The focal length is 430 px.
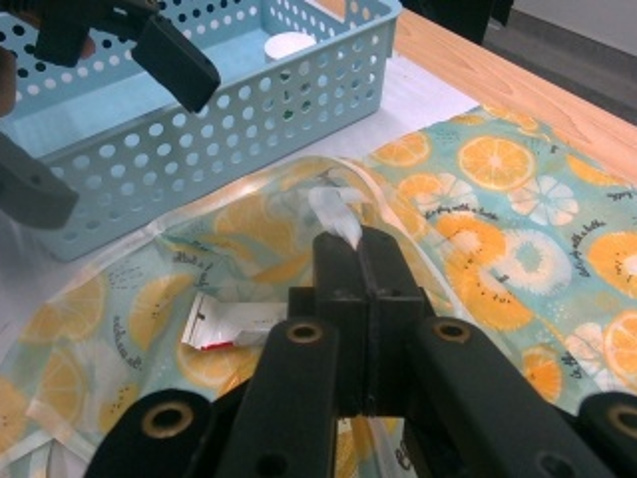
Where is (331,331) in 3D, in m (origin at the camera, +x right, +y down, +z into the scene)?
(0.002, 0.015, 0.070)

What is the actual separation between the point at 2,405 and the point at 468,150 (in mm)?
318

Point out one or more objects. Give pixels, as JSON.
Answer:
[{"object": "white round lid", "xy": [289, 46]}]

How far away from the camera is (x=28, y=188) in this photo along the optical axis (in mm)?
122

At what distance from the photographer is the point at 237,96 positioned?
0.873 feet

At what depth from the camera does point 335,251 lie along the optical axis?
0.100 m

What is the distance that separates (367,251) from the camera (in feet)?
0.320

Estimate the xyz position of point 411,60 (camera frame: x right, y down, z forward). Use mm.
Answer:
(87, -168, 408)

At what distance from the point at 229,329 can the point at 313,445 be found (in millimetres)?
191

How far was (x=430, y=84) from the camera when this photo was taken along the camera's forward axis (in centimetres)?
38.3

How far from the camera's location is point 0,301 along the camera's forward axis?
266mm

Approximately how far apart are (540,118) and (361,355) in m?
0.368

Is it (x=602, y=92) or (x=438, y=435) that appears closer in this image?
(x=438, y=435)

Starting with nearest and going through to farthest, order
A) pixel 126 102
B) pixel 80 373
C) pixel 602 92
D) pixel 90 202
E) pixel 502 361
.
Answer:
pixel 502 361 → pixel 80 373 → pixel 90 202 → pixel 126 102 → pixel 602 92

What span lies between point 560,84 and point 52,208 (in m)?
1.647

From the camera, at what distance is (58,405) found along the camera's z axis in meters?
0.207

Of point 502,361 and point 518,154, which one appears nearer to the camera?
point 502,361

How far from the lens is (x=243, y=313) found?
9.25 inches
